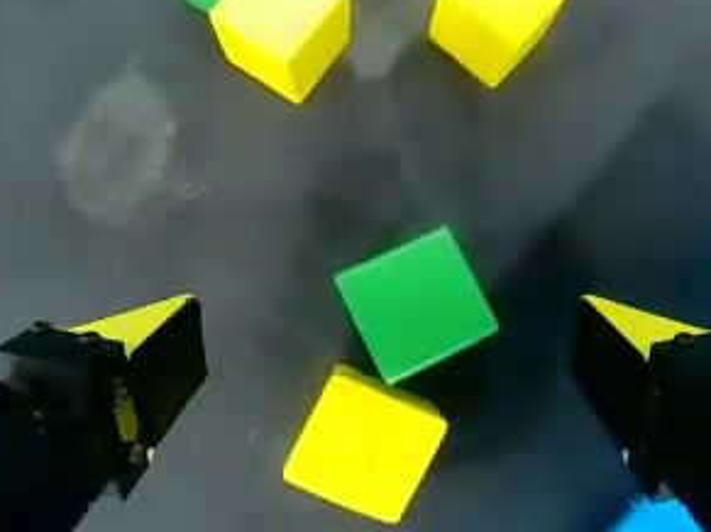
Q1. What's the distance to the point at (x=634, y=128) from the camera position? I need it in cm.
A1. Its depth is about 15.2 cm.

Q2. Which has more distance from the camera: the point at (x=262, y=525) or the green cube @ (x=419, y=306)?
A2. The more distant is the point at (x=262, y=525).

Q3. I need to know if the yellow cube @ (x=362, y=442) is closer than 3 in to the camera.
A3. Nope

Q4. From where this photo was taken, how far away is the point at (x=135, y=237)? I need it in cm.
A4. Around 15.3 cm.

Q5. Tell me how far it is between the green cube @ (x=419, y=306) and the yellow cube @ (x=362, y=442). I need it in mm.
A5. Close to 35 mm.

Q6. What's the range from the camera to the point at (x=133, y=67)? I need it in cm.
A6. The camera is 15.9 cm from the point at (x=133, y=67).

